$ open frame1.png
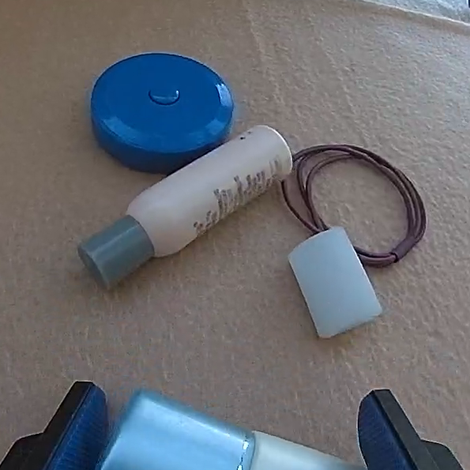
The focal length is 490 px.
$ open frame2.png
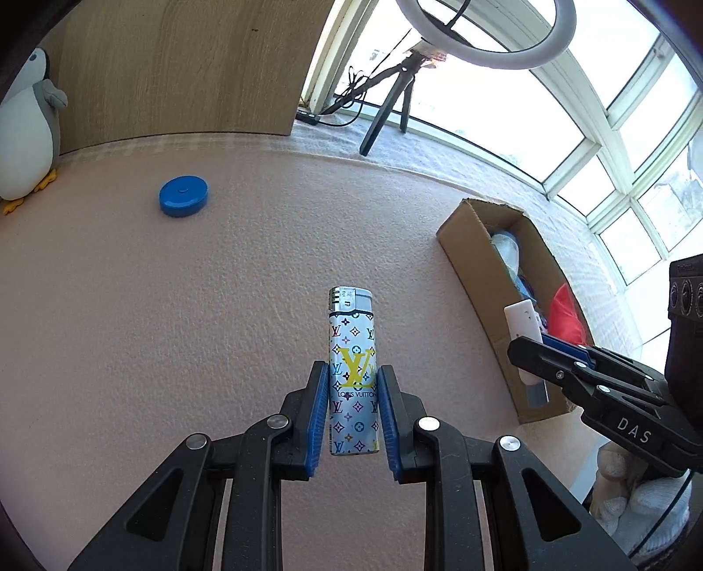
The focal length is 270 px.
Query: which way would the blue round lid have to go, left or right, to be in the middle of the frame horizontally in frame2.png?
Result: right
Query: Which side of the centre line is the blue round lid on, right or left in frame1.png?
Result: left
